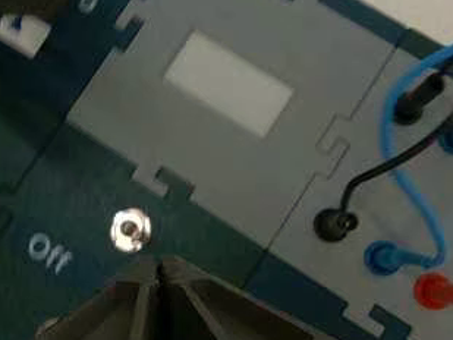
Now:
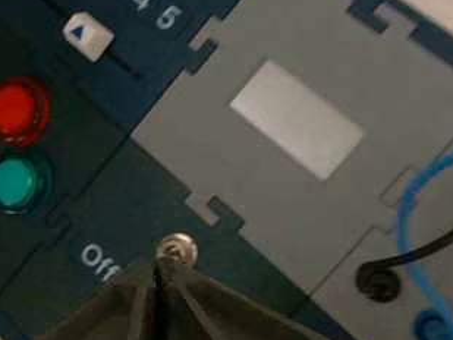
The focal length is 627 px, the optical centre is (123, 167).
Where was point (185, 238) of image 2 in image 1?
[138, 212]
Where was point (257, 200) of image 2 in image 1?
[203, 164]
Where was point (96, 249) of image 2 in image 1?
[43, 240]
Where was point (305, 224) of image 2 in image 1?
[253, 181]
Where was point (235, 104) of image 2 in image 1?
[169, 76]
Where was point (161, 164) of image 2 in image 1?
[102, 143]
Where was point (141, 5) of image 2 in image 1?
out of view
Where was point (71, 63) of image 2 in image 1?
out of view
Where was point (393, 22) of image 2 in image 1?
out of view
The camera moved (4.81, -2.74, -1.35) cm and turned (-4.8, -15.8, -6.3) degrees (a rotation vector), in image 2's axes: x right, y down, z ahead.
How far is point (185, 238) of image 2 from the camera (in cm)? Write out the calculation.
Same point in image 1: (138, 212)
Lens distortion: small
Corrected for the turn = (138, 212) rotated by (4.8, 15.8, 6.3) degrees = (314, 171)
Shift in x = 314 - 185 = 129 px
Pixels from centre = 314 - 123 = 191 px
Depth = (focal length * move right - pixels from centre * move ahead) / shift = (627 * 4.81 - 191 * (-1.35)) / 129 = (3015.87 - (-257.85)) / 129 = 3273.72 / 129 = 25.4 cm
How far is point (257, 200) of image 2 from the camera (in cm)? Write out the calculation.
Same point in image 1: (203, 164)
Lens distortion: small
Corrected for the turn = (203, 164) rotated by (4.8, 15.8, 6.3) degrees = (393, 128)
Shift in x = 393 - 257 = 136 px
Pixels from centre = 393 - 123 = 270 px
Depth = (focal length * move right - pixels from centre * move ahead) / shift = (627 * 4.81 - 270 * (-1.35)) / 136 = (3015.87 - (-364.5)) / 136 = 3380.37 / 136 = 24.9 cm
